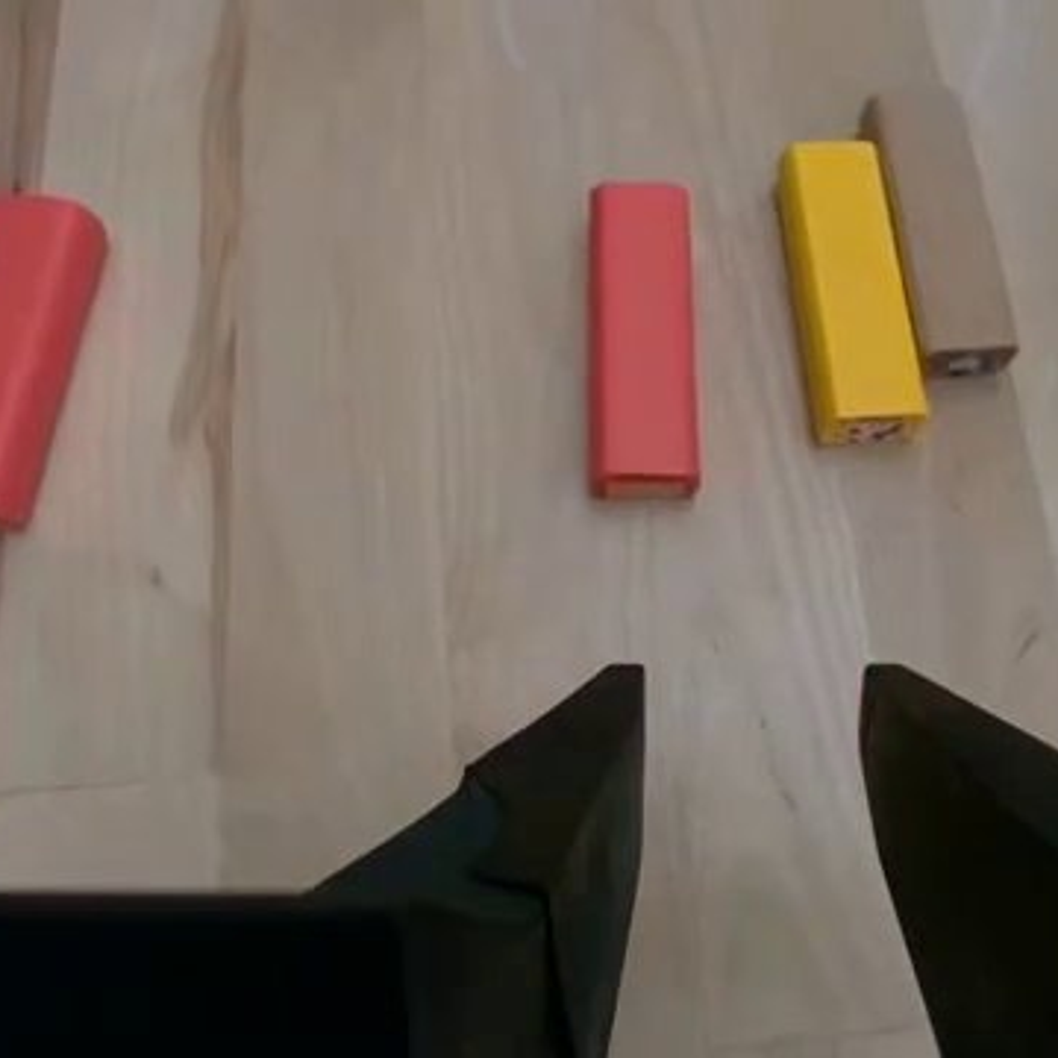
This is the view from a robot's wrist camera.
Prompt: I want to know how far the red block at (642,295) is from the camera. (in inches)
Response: approx. 9 in

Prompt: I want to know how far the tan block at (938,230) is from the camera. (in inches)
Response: approx. 9 in

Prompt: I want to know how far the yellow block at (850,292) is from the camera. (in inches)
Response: approx. 9 in

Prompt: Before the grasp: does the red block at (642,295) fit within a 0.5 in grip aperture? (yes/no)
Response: no

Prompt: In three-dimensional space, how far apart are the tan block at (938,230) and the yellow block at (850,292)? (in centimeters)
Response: approx. 3 cm

